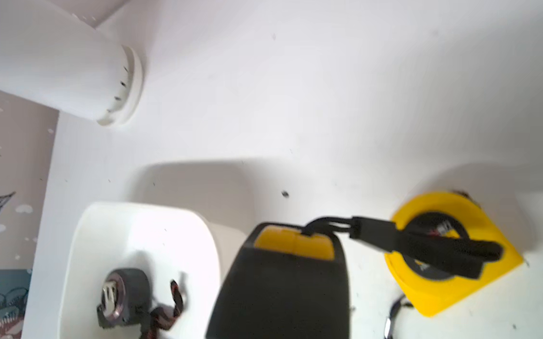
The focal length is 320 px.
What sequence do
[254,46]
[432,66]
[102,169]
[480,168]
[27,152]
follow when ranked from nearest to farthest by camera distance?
[480,168]
[432,66]
[254,46]
[102,169]
[27,152]

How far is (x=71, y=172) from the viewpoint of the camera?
1.857ft

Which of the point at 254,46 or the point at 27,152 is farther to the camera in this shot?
the point at 27,152

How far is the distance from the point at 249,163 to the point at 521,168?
0.202m

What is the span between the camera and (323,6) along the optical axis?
0.945 ft

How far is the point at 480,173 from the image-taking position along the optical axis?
7.45 inches

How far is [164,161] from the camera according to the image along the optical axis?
0.394 m

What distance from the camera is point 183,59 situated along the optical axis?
0.409 m

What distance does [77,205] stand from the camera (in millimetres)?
524

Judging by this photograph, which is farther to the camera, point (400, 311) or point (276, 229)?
point (400, 311)

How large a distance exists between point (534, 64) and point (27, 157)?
795 mm

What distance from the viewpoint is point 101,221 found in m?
0.357

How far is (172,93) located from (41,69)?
0.142 m

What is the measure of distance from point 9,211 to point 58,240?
0.556 ft

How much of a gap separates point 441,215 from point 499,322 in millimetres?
61

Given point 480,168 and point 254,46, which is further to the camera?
point 254,46

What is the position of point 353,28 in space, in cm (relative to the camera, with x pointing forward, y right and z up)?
(26.4, 6.5, 10.4)

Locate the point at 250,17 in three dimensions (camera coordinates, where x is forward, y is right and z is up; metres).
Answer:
(0.346, -0.022, 0.148)

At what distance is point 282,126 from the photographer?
28.9 centimetres

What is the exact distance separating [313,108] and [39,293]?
58.4 centimetres

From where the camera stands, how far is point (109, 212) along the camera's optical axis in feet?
1.169

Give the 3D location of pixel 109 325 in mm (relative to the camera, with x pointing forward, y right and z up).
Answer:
(349, -180, -162)

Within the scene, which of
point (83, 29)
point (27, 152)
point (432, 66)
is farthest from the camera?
point (27, 152)
